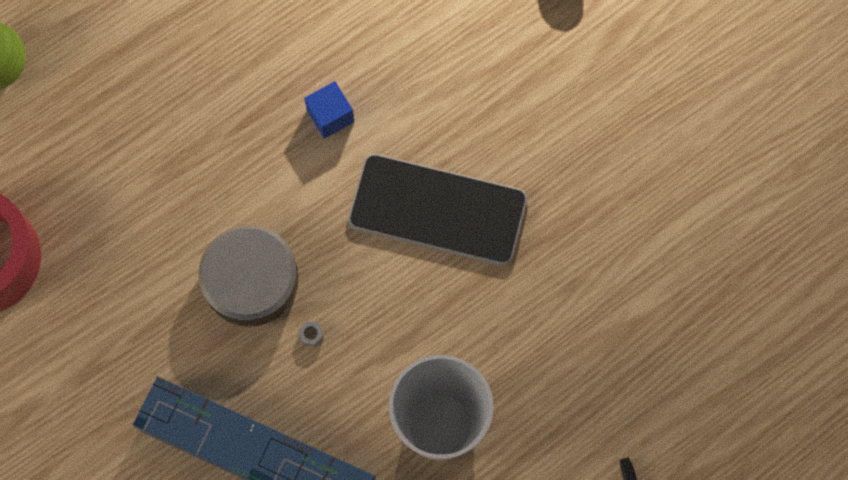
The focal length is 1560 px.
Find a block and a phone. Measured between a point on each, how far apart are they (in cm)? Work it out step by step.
Block: at (329, 109), depth ~ 139.4 cm
Phone: at (438, 210), depth ~ 139.4 cm
Offset in the image plane ~ 13.3 cm
Depth offset = 139.4 - 139.4 = 0.0 cm
Total distance = sqrt(offset in the image plane**2 + depth offset**2) = sqrt(13.3**2 + 0.0**2) = 13.3 cm
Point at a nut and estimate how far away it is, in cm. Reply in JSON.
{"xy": [305, 329], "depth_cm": 136.5}
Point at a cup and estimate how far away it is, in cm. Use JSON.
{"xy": [441, 407], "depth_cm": 134.9}
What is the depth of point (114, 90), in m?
1.434
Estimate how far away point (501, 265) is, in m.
1.384
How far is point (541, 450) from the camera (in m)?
1.343
